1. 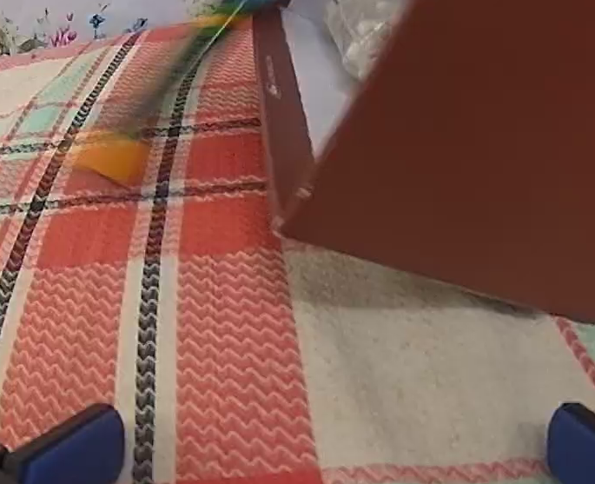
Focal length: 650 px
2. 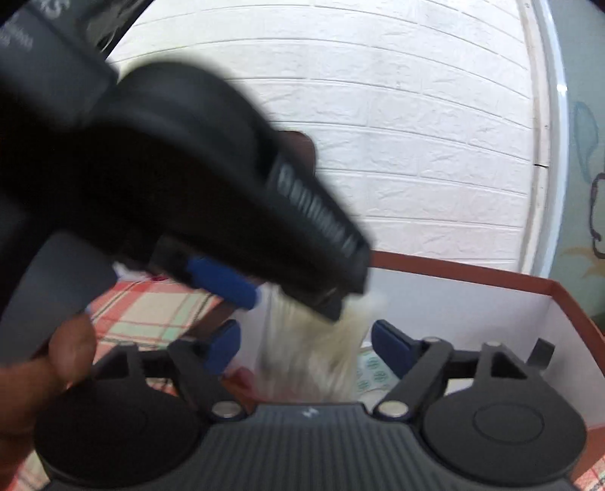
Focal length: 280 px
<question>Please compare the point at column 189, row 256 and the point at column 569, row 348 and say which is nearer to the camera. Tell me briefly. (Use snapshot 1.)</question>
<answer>The point at column 569, row 348 sits closer.</answer>
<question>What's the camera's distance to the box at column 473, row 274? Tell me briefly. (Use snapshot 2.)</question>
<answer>0.222 m or so.</answer>
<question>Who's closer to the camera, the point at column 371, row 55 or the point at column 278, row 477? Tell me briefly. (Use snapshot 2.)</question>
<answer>Pretty sure it's the point at column 278, row 477.</answer>
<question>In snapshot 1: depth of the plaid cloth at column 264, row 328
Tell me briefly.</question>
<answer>The depth is 0.164 m.</answer>
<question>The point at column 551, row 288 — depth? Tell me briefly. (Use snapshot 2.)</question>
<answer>Its depth is about 0.198 m.</answer>
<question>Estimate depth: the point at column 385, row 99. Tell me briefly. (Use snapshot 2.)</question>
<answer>0.377 m from the camera.</answer>
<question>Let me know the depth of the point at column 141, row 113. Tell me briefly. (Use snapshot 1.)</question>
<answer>About 0.273 m.</answer>
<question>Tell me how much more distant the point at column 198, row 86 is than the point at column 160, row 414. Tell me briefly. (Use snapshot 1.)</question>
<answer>The point at column 198, row 86 is farther by 0.145 m.</answer>
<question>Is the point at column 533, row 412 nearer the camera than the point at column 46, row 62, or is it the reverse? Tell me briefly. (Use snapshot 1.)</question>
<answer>It looks like the point at column 533, row 412 is nearer.</answer>
